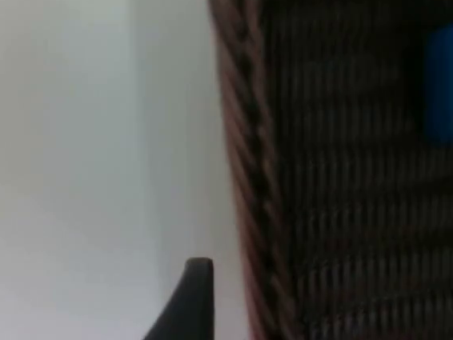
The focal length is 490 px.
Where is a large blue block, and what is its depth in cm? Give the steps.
Location: (438, 85)
Edge pixels: (438, 30), (438, 141)
Size in pixels = 141 − 30 = 111 px
Actual size ≈ 5.2 cm
Distance = focal length × actual size / size in pixels = 490 × 5.2 / 111 = 23.0 cm
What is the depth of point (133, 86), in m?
0.227
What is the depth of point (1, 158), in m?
0.213
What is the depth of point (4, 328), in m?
0.206
